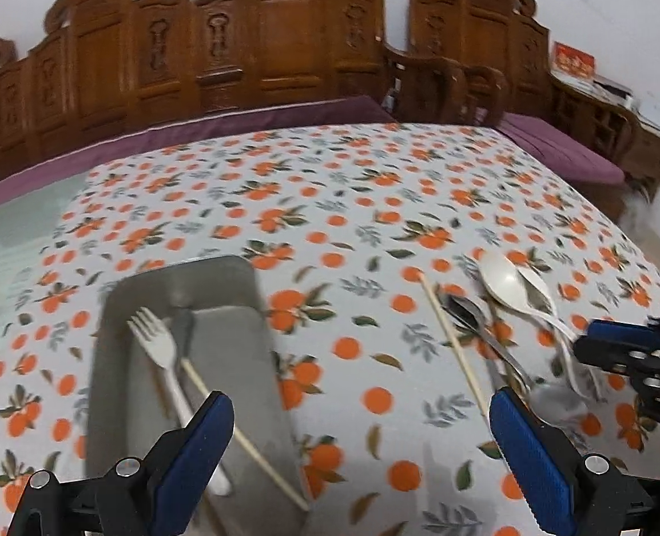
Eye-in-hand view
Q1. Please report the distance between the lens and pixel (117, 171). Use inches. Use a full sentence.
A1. The range from the camera to pixel (117, 171) is 20.7 inches.

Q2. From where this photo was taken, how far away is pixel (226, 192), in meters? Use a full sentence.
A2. The distance from the camera to pixel (226, 192) is 0.444 meters.

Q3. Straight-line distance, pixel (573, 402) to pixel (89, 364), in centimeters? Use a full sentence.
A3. Going straight from pixel (573, 402) to pixel (89, 364) covers 40.4 centimeters.

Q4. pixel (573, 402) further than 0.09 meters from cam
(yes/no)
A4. Yes

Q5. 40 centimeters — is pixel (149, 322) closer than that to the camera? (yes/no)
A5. Yes

